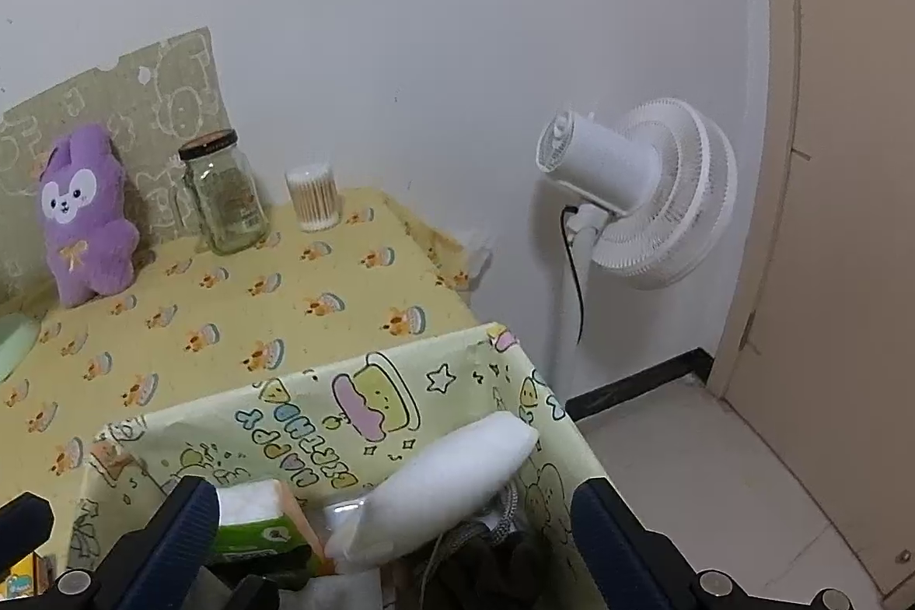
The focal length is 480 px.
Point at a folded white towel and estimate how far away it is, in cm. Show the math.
Pixel: (437, 496)
Edges: (406, 461), (456, 524)
Size in the image = √((456 - 406)² + (524 - 461)²) = 80 px
Actual size ≈ 2.8 cm
Distance from the camera = focal length · actual size / size in the image = 480 · 2.8 / 80 = 16.8 cm
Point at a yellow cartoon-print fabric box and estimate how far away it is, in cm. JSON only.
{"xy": [312, 411], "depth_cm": 20.5}
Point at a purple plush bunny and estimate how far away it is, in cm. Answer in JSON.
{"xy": [87, 216], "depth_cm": 47.4}
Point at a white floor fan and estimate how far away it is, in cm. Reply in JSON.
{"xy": [647, 193], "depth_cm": 54.4}
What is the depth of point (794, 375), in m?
0.841
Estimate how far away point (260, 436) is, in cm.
20.3
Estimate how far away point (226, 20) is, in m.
0.471
